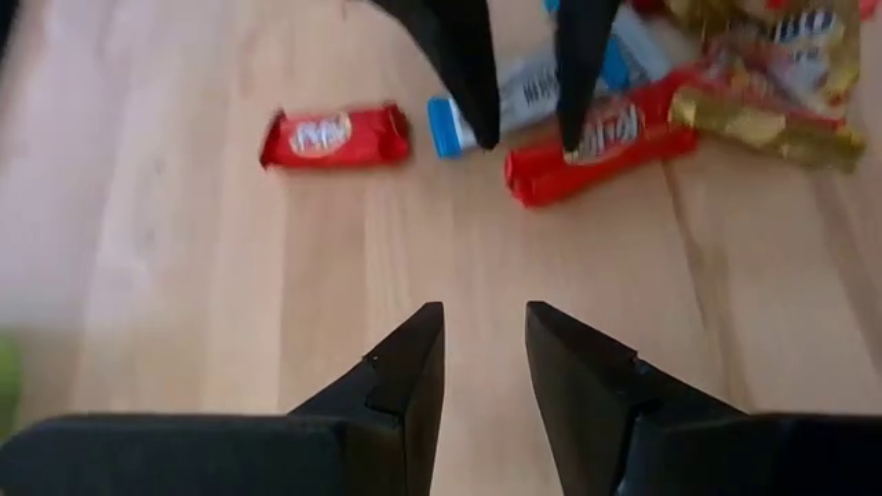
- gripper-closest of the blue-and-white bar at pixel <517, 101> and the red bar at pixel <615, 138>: the red bar
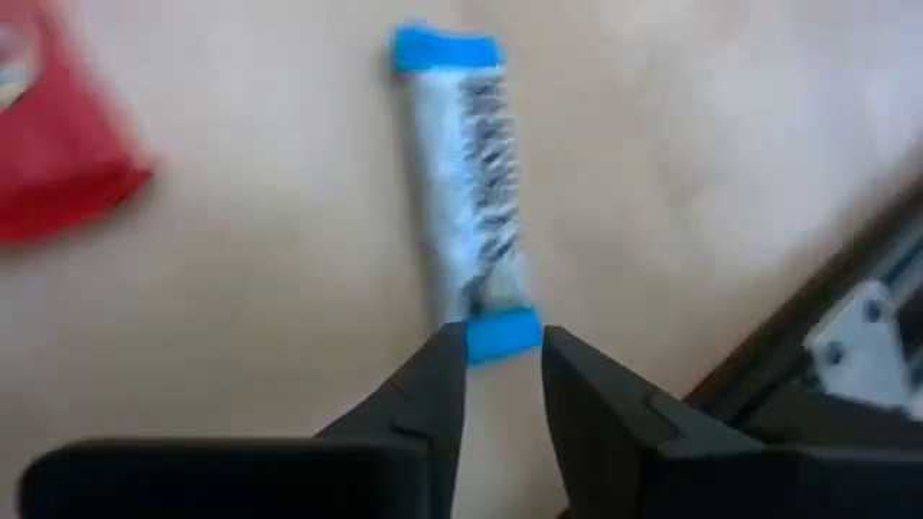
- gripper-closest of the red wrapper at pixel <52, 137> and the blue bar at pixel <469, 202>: the blue bar
